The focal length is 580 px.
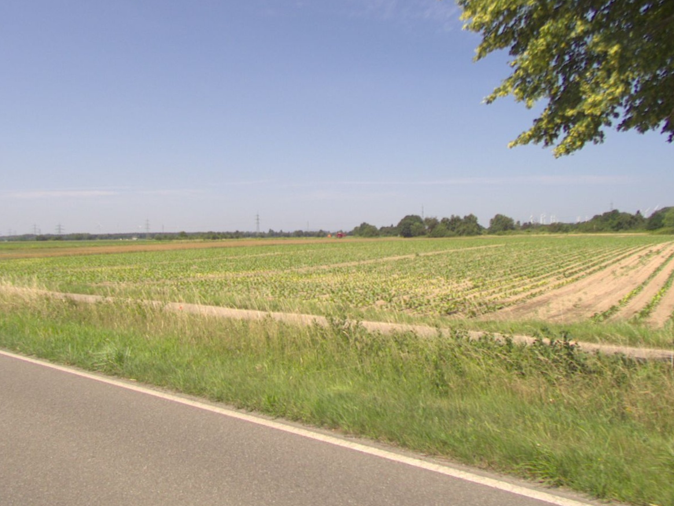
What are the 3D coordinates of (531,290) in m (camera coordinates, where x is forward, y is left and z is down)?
(25.75, -8.28, 1.57)

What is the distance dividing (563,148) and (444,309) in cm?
1171

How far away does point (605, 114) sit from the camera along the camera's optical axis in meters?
6.07

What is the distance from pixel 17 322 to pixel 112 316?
202cm

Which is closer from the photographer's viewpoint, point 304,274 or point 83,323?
point 83,323

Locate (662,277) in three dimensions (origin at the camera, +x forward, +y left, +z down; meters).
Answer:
(31.97, -16.93, 1.17)

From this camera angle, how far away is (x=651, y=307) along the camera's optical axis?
1841cm

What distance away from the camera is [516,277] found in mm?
34923

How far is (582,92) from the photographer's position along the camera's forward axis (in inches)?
240

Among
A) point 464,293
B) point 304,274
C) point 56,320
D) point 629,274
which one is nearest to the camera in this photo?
point 56,320

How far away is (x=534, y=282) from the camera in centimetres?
2971

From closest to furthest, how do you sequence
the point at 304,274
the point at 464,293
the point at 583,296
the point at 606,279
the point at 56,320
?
the point at 56,320
the point at 583,296
the point at 464,293
the point at 606,279
the point at 304,274

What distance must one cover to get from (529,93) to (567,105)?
15.5 inches

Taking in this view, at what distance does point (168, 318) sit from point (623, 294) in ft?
63.0

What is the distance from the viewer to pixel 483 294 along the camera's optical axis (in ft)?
81.9

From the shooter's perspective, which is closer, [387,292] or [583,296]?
[583,296]

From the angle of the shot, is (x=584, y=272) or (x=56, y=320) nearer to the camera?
(x=56, y=320)

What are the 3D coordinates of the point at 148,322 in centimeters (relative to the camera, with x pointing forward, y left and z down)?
(996, 333, 120)

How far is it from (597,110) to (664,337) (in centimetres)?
598

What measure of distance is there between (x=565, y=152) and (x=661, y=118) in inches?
49.5

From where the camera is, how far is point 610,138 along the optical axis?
604cm

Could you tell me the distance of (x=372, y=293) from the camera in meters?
25.8

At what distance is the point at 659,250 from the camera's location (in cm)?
5811
